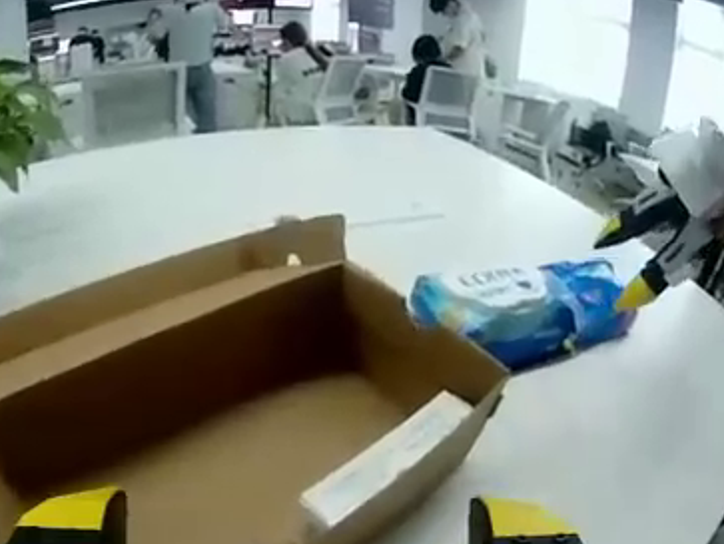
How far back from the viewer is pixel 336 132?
3.582 ft

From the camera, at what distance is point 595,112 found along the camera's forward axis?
13.820ft

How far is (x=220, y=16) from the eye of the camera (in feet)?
7.865

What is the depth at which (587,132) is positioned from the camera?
4153mm

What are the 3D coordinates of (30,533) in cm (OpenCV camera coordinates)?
(-6.6, 5.2, 5.4)

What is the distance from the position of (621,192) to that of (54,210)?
4.896 meters

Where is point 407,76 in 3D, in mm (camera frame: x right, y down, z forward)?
(412, -1552, 3113)

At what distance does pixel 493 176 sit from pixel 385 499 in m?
0.859

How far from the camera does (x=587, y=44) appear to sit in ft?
13.863

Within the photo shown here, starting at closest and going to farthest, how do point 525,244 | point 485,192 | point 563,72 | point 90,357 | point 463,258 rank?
point 90,357 → point 463,258 → point 525,244 → point 485,192 → point 563,72

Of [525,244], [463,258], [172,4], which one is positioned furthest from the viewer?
[172,4]

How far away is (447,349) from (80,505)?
236 mm

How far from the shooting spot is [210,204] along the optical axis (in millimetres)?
609

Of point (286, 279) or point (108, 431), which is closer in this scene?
point (108, 431)

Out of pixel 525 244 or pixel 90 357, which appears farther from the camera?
pixel 525 244

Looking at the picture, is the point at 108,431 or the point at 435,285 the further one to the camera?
the point at 435,285

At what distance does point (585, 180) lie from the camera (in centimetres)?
418.1

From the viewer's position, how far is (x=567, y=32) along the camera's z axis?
172.84 inches

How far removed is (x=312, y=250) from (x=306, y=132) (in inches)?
30.38

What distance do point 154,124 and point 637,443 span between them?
76.19 inches

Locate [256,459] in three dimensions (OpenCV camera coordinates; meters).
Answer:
(-0.069, 0.126, 0.259)

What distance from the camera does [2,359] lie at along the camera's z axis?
0.263 meters

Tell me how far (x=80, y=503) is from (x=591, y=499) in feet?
1.101
